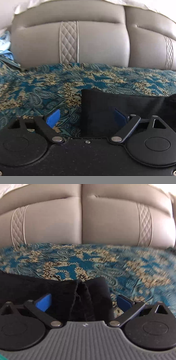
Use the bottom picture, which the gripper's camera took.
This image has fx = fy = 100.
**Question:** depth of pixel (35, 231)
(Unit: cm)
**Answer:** 40.5 cm.

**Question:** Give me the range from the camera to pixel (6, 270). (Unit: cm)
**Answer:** 24.2 cm.

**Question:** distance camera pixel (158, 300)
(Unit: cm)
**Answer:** 17.2 cm.

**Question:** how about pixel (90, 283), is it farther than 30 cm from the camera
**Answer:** No.

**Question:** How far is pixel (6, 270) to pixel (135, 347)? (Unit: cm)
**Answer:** 35.0 cm.

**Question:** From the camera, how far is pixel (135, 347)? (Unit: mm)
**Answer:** 35 mm.

